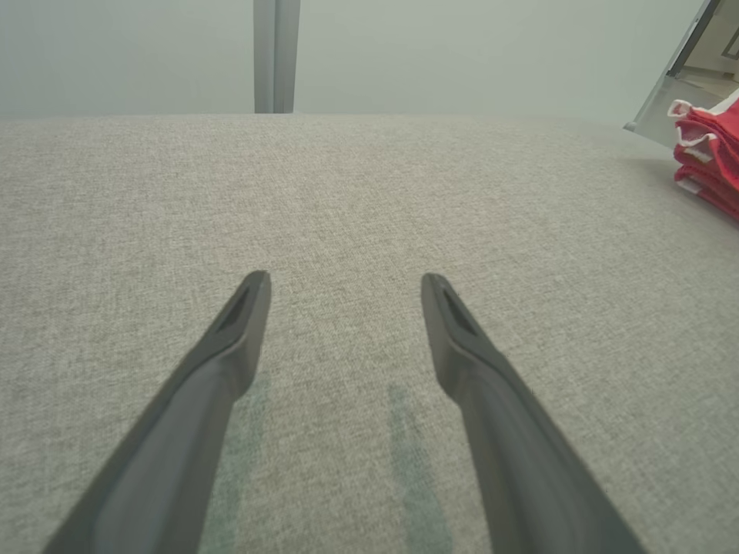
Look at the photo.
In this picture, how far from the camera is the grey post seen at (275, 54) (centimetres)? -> 58 cm.
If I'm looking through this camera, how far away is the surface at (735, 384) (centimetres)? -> 18 cm.
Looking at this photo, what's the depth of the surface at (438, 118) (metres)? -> 0.39 m.
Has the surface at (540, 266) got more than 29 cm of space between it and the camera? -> No.
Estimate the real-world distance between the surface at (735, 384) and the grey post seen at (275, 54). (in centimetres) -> 65 cm.
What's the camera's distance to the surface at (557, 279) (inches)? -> 8 in.
